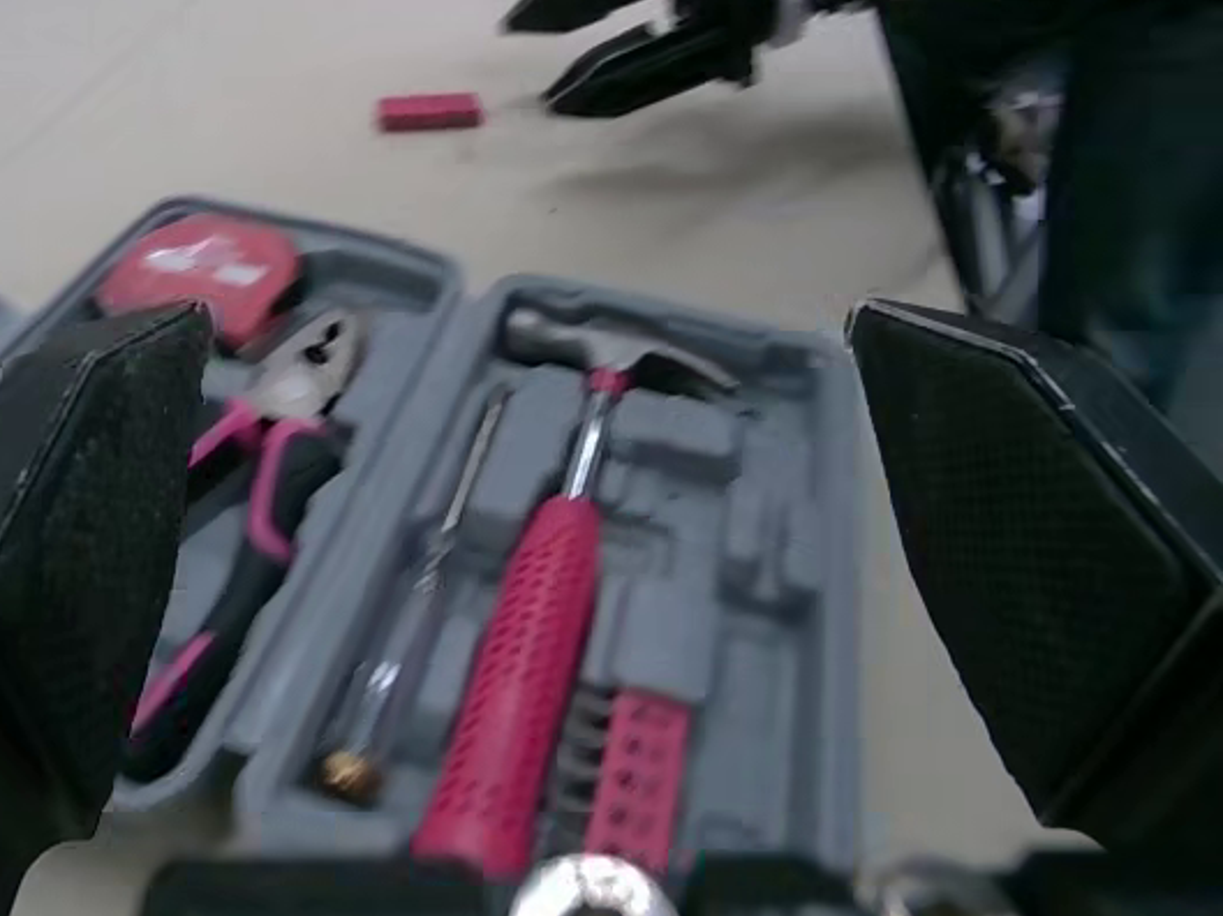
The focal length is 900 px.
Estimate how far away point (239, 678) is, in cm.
19.9
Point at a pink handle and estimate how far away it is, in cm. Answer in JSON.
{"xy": [486, 799], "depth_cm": 18.1}
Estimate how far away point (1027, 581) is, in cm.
6.8
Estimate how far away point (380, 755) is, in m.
0.19
